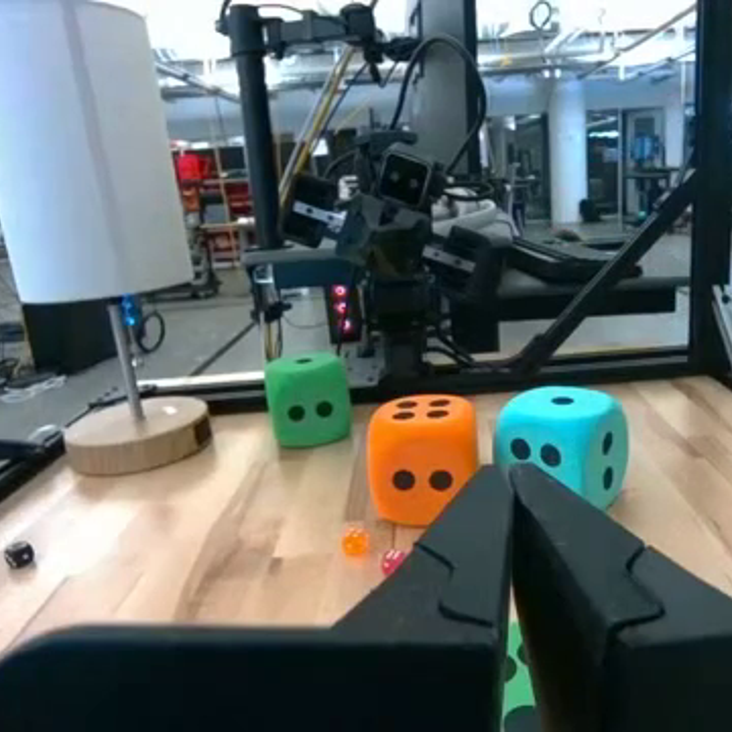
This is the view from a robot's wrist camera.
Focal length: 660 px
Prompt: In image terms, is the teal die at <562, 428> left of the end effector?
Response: Nope.

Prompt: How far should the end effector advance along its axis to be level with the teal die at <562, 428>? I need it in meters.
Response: Looks like 0.330 meters.

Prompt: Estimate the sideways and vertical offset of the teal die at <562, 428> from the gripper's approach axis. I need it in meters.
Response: It's 0.069 meters right and 0.142 meters down.

